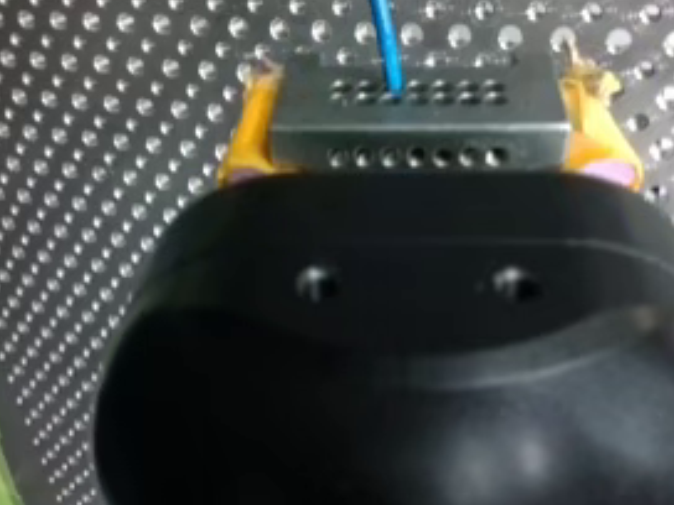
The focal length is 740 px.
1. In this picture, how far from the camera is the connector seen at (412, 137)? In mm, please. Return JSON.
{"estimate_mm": 114}
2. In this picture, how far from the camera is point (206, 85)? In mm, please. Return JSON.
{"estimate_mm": 351}
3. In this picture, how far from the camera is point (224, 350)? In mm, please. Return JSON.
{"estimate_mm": 73}
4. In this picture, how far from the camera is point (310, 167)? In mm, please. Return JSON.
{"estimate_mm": 119}
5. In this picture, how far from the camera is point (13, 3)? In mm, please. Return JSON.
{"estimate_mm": 375}
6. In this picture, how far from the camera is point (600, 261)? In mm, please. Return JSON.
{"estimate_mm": 77}
